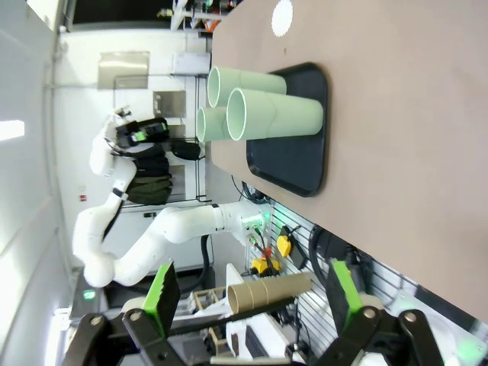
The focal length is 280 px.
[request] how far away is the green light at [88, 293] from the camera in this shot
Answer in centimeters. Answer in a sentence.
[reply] The distance from the camera to the green light at [88, 293] is 400.0 cm.
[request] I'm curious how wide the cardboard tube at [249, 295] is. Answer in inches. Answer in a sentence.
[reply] The real width of the cardboard tube at [249, 295] is roughly 2.6 in.
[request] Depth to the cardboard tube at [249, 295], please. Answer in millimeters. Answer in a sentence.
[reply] The cardboard tube at [249, 295] has a depth from the camera of 720 mm.
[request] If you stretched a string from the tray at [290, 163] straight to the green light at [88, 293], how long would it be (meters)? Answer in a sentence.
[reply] Measured in 3D, the distance from the tray at [290, 163] to the green light at [88, 293] is 4.787 m.
